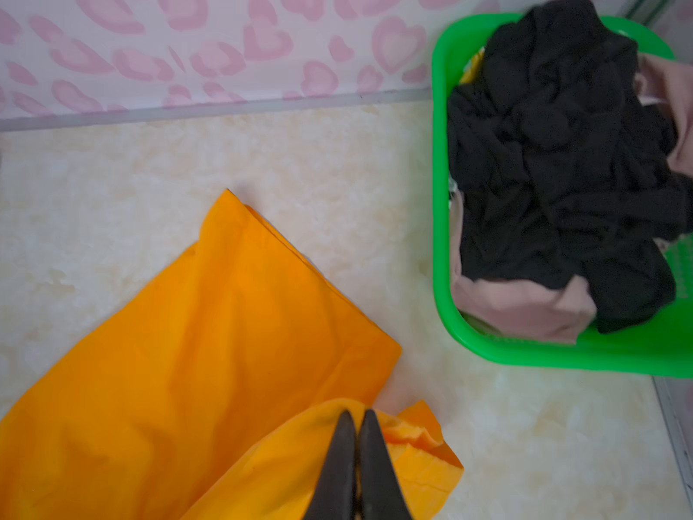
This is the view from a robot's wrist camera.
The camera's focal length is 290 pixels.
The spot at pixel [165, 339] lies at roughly 35.9 cm from the camera.
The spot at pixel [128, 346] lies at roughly 36.1 cm from the camera.
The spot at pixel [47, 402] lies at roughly 34.9 cm from the camera.
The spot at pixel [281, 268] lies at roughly 37.4 cm from the camera.
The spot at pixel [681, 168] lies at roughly 26.8 cm from the camera.
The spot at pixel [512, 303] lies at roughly 30.5 cm from the camera.
